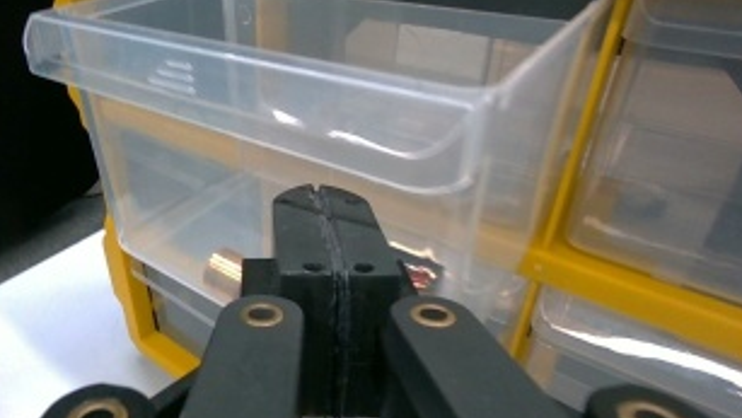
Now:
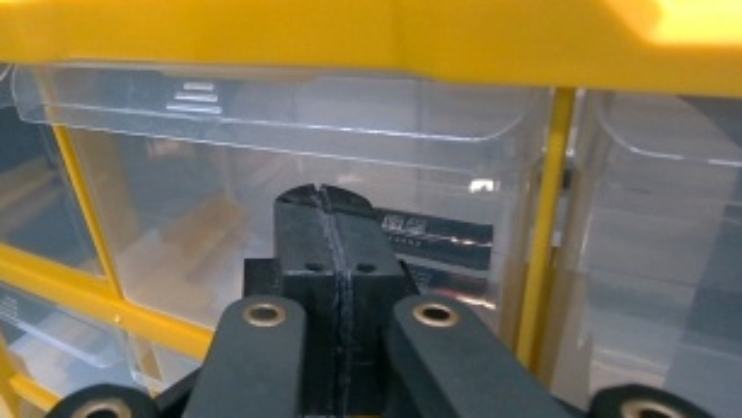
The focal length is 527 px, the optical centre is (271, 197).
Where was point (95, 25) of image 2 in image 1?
out of view
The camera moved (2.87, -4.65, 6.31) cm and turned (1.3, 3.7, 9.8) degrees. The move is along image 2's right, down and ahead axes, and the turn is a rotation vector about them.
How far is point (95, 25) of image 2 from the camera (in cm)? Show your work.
In image 1: out of view, so can't triangulate
Depth by eye ≈ 10.9 cm
